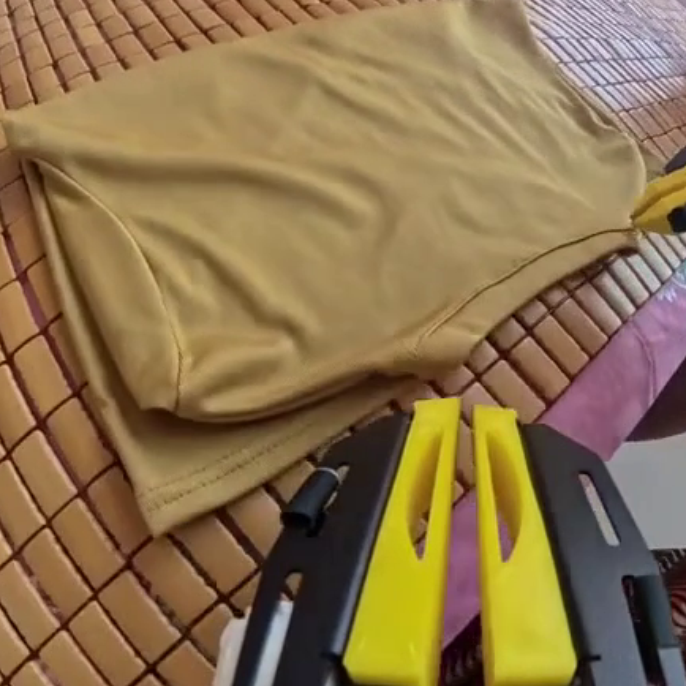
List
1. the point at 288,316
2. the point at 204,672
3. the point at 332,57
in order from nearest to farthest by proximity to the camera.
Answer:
the point at 204,672 → the point at 288,316 → the point at 332,57

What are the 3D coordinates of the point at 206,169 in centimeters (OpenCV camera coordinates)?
(-12.2, -14.6, 37.0)

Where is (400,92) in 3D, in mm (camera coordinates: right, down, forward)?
(46, -264, 433)

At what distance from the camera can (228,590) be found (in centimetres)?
25.8

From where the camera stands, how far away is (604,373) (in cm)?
35.5

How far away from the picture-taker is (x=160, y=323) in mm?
299

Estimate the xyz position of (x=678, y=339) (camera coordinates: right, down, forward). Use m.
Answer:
(0.387, -0.014, 0.418)

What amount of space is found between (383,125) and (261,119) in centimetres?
11.5

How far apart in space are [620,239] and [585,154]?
122mm

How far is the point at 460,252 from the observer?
0.369 meters

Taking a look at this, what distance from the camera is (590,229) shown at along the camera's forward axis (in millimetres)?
401

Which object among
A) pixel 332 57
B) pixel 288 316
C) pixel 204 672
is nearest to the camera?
pixel 204 672

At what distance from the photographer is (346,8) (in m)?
0.515

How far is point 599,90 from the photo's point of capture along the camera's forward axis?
54.4cm

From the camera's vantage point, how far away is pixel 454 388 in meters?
0.329

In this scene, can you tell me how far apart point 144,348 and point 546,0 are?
889 mm

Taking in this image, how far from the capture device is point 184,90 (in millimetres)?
411

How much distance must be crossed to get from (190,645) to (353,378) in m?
0.209

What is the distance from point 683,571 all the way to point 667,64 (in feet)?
3.255

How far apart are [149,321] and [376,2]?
53.6 cm

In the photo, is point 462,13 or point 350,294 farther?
point 462,13

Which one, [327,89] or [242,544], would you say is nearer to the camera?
[242,544]

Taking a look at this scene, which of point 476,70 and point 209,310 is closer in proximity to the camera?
point 209,310
